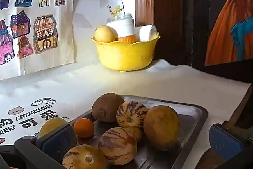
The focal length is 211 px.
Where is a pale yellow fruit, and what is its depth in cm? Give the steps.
Position in the image: (105, 34)
Endpoints: (95, 34), (115, 34)
Apparent size = 115 − 95 = 20 px
Real size ≈ 5.6 cm
Distance = focal length × real size ÷ apparent size = 211 × 5.6 ÷ 20 = 59.1 cm
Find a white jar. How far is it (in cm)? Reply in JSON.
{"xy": [123, 26], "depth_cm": 59.1}
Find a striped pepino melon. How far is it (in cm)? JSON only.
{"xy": [132, 114], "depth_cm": 31.2}
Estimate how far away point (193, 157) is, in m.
0.264
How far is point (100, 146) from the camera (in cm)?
24.3
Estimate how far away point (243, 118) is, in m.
1.298
